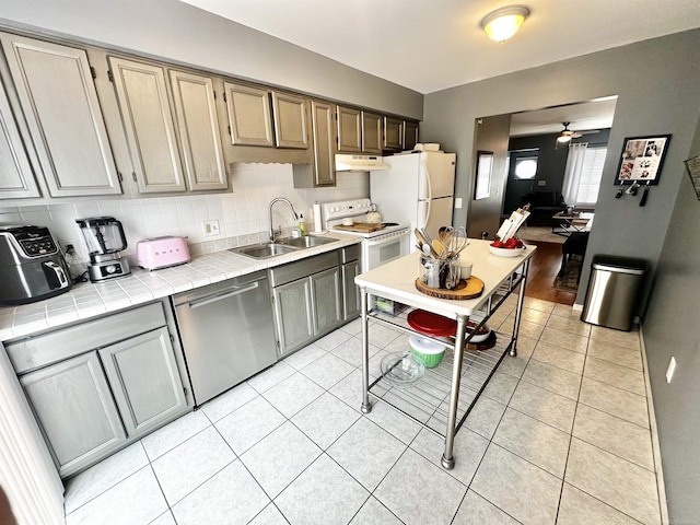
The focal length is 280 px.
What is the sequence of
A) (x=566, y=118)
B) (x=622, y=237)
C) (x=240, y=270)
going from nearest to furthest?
(x=240, y=270), (x=622, y=237), (x=566, y=118)

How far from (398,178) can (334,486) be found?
2.82 m

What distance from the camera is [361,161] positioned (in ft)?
9.52

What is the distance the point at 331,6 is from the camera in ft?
5.59

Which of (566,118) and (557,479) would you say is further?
(566,118)

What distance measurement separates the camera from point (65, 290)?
5.00 ft

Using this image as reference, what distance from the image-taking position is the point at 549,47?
234cm

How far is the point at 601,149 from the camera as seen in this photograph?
7414 millimetres

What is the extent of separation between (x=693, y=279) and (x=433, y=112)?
2.90 metres

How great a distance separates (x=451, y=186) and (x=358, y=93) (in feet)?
5.09

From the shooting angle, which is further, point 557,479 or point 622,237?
point 622,237

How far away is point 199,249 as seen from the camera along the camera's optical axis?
7.36ft

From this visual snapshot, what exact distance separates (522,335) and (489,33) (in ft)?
7.99

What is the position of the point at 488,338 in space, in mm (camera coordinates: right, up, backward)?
(1103, -606, -2240)

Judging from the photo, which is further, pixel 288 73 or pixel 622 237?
pixel 622 237

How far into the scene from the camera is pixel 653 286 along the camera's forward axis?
97.7 inches

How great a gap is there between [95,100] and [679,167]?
4.08 m

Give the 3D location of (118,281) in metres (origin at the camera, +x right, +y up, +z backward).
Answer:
(-1.39, -0.12, -1.69)

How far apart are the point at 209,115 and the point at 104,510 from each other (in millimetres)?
2225

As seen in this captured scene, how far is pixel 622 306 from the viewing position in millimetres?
2564

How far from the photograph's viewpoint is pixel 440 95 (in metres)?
3.41

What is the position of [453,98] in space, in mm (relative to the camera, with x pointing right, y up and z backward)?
(1219, 1929, -3314)

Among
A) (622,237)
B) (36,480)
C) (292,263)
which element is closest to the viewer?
(36,480)
